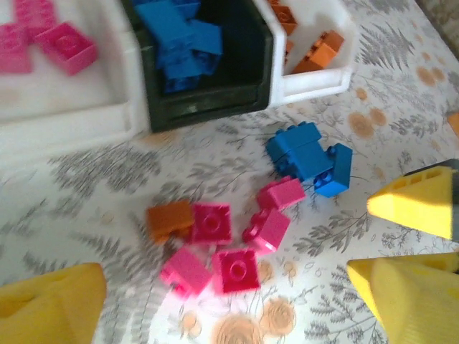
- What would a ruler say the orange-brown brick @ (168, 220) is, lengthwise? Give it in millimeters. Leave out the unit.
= 33
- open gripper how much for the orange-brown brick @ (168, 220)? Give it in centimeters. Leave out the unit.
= 2.3
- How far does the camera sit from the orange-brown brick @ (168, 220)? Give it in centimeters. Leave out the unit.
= 19.9
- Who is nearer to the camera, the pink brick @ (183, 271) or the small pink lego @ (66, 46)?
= pink brick
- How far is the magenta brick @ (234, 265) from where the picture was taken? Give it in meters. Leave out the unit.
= 0.215
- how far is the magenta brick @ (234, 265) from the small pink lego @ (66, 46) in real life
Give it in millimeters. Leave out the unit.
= 228
